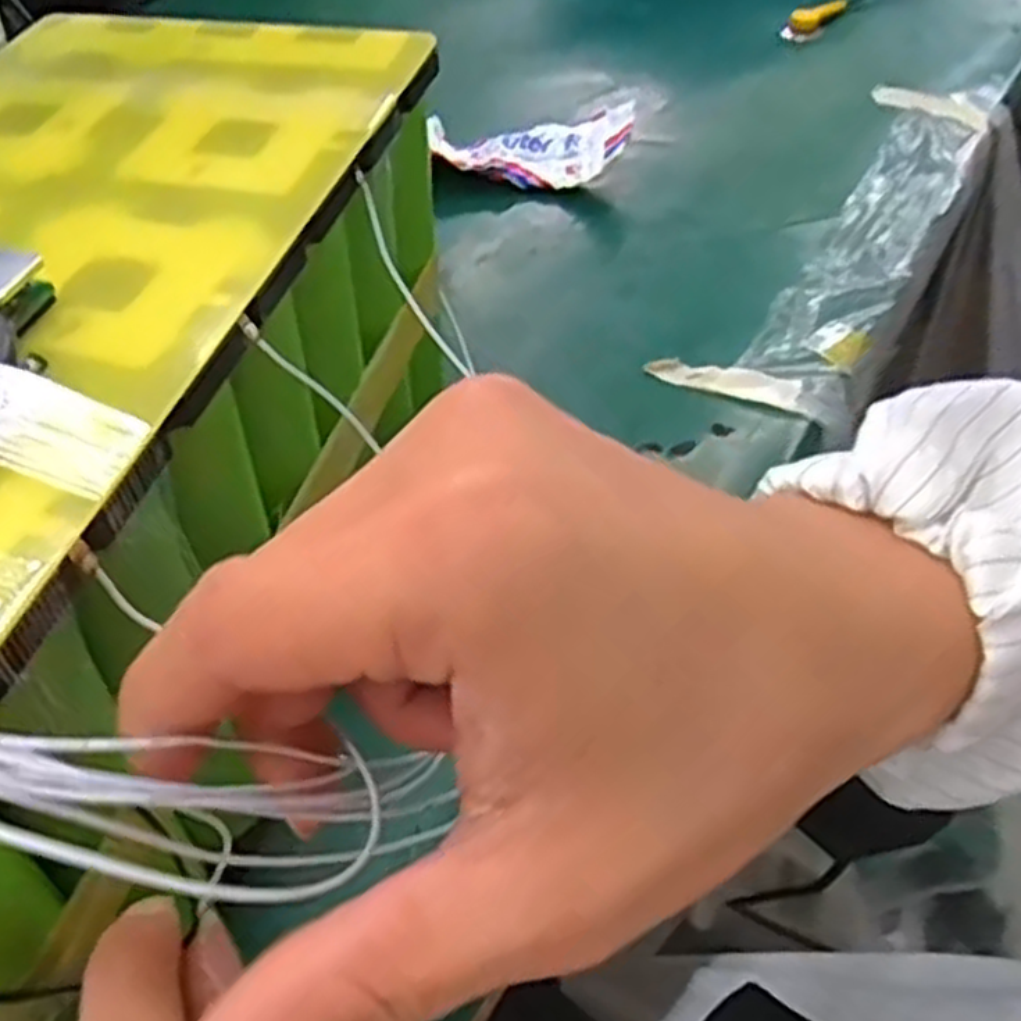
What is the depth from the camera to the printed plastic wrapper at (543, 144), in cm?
50.7
